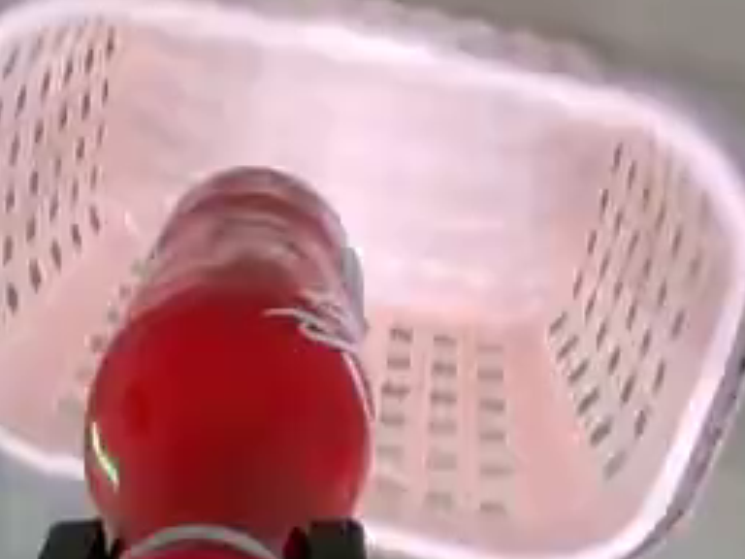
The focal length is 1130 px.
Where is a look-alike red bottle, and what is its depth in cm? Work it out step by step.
Location: (228, 420)
Edge pixels: (93, 495), (355, 500)
Span in pixels = sqrt((355 - 93)**2 + (500 - 495)**2) = 262 px
True span ~ 3.9 cm
Depth = focal length * true span / span in pixels = 1130 * 3.9 / 262 = 16.8 cm
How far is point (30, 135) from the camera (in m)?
0.48
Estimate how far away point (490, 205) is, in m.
0.56
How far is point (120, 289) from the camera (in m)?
0.58
